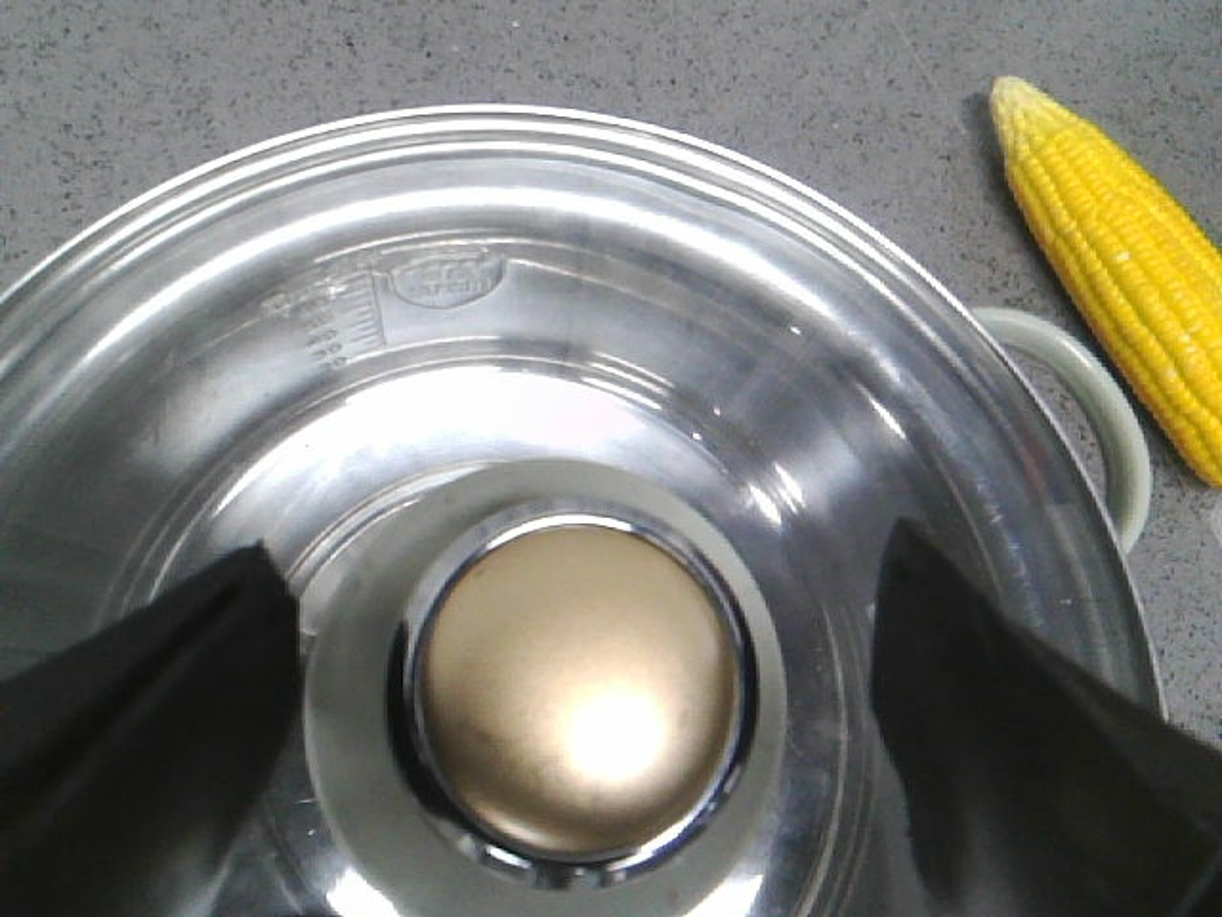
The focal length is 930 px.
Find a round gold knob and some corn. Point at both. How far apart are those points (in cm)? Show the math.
Round gold knob: pixel (583, 673), depth ≈ 11.1 cm
Corn: pixel (1138, 268), depth ≈ 34.7 cm
Difference in the image plane ≈ 21.4 cm
Depth difference = 34.7 - 11.1 = 23.6 cm
Total distance = √(difference in the image plane² + depth difference²) = √(21.4² + 23.6²) = 31.9 cm
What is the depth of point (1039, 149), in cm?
36.7
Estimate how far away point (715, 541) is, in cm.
13.9
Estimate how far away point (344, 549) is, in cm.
24.7
